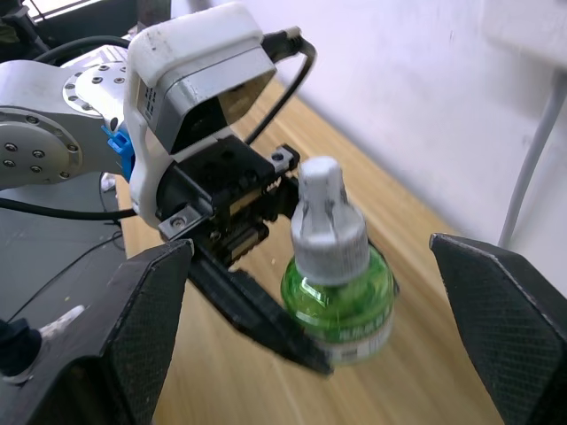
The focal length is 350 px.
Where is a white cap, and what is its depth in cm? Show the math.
Position in the image: (330, 238)
Opposite edges: (291, 226), (362, 215)
Size in pixels = √((362 − 291)² + (226 − 215)²) = 72 px
Actual size ≈ 2.7 cm
Depth = focal length × actual size ÷ size in pixels = 350 × 2.7 ÷ 72 = 13.1 cm
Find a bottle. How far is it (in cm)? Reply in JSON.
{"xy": [337, 282], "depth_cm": 13.5}
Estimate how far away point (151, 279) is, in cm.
7.5
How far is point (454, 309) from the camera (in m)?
0.09
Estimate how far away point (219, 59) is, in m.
0.11
